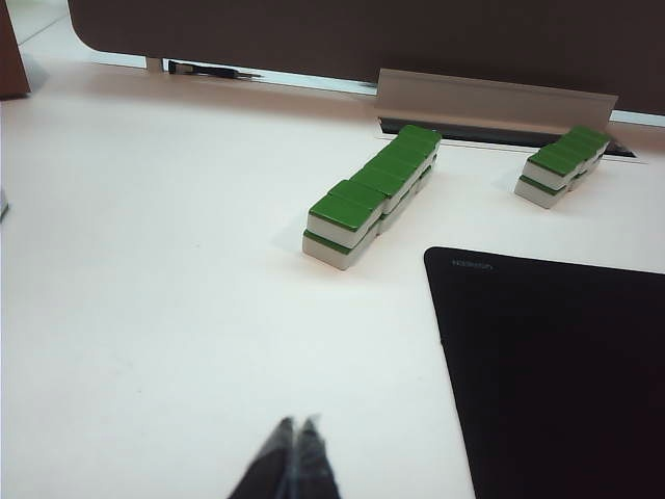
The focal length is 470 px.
Looking through the camera, point (470, 317) is about three hundred sixty-three millimetres away.
From where the picture was taken, point (442, 409) is about two hundred ninety-eight millimetres away.
Comparing how far point (165, 386) and point (565, 245) are from the camera, the nearer is point (165, 386).
